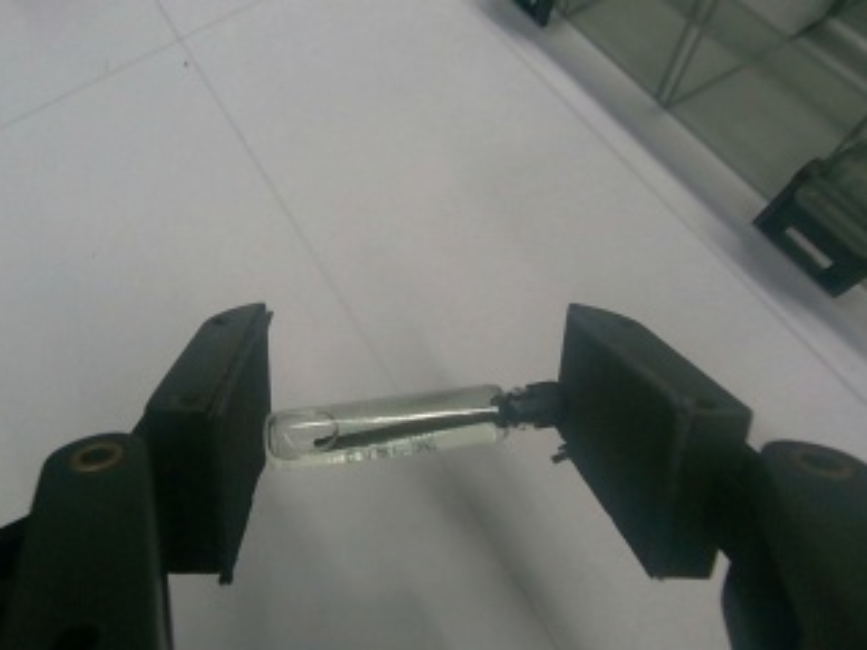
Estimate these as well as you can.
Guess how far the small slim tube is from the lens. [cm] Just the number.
8.2
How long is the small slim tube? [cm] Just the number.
3.3
